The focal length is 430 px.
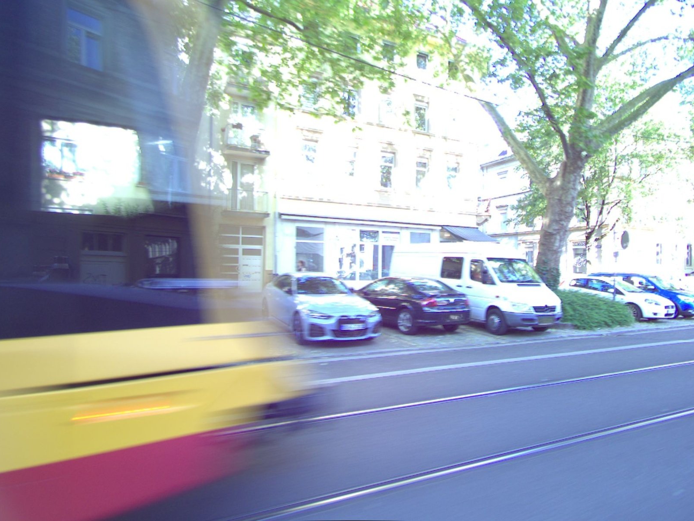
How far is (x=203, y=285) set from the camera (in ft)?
6.61

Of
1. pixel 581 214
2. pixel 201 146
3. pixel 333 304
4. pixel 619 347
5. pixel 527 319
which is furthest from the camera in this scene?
pixel 581 214

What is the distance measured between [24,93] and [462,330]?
36.2 feet

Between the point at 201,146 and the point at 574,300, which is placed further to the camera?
the point at 574,300

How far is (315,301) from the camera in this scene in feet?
7.94

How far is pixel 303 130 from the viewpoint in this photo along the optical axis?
99.2 inches

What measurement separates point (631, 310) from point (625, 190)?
556 inches

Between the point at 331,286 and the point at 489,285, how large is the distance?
32.4 ft

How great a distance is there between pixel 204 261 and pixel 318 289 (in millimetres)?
735

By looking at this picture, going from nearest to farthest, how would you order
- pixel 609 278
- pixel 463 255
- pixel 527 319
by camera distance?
pixel 527 319 → pixel 463 255 → pixel 609 278

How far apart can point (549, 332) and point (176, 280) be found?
11526 millimetres

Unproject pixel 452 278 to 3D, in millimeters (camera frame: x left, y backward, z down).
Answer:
(-3189, -12887, 534)

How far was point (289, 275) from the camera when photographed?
232cm

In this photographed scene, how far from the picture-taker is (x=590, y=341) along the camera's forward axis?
381 inches

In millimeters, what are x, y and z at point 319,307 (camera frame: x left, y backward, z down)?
(157, -2391, 254)

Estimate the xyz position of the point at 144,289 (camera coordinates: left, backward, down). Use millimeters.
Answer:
(887, -1888, 121)

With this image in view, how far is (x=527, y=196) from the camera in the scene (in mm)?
33497

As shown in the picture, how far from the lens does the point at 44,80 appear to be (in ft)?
5.70

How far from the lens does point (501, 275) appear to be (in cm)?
1308

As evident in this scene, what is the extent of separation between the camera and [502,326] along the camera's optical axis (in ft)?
36.7

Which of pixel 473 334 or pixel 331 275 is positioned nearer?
pixel 331 275

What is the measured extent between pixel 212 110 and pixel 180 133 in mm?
265

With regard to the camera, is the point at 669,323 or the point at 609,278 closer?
the point at 669,323
